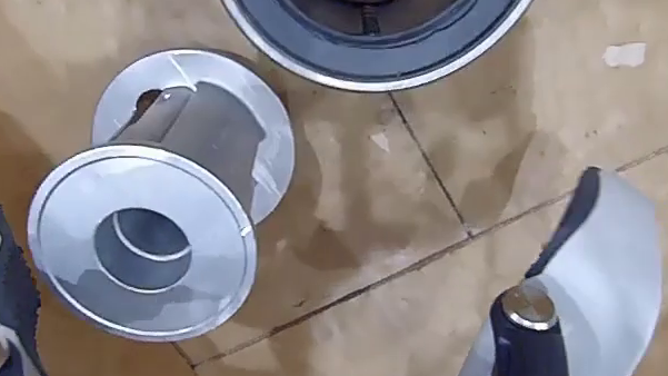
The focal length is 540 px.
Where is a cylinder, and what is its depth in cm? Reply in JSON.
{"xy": [143, 228], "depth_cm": 11.3}
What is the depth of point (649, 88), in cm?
14.7
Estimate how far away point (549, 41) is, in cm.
14.5
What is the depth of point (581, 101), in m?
0.15
